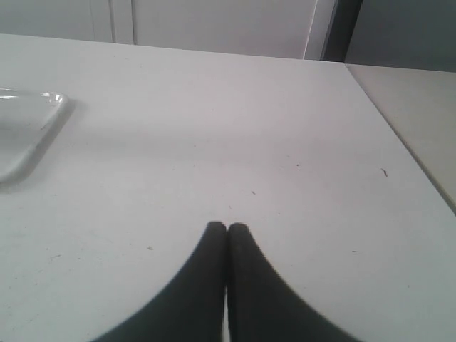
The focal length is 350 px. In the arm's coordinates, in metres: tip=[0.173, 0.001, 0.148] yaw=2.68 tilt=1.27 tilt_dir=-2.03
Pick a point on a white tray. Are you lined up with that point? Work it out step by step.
White tray: pixel (29, 114)
Where the gripper would land if lowered straight down: below the picture
Error right in the picture ≈ -0.244 m
Error up in the picture ≈ 0.314 m
Picture right, in the arm's axes = (cos(yaw), sin(yaw)) = (cos(2.68), sin(2.68)) = (-0.895, 0.445)
Picture up, in the arm's axes = (-sin(yaw), cos(yaw)) = (-0.445, -0.895)
Move = error right × picture right + error up × picture up = -0.244 × (-0.895, 0.445) + 0.314 × (-0.445, -0.895) = (0.079, -0.390) m
Goal = tip + move = (0.173, 0.001) + (0.079, -0.390) = (0.252, -0.389) m
Distance to move = √(0.079² + (-0.390)²) = 0.398 m
Lined up (within 0.02 m)? 0.398 ≥ 0.02, so no
